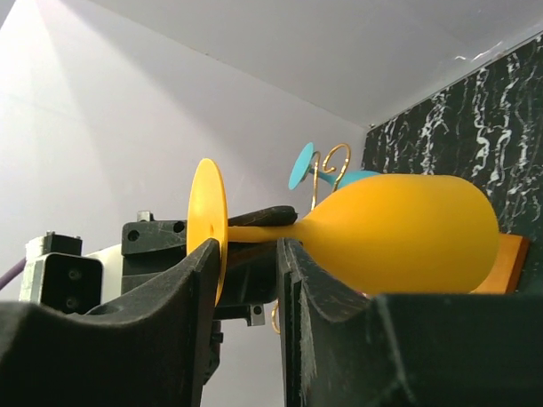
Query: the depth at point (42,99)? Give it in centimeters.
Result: 75.8 cm
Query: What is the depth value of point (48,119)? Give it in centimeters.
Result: 75.8 cm
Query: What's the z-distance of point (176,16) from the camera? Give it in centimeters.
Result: 82.3 cm
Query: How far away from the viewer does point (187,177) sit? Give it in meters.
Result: 0.856 m
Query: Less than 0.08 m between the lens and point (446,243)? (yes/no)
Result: no
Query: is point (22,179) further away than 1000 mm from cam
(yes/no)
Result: no
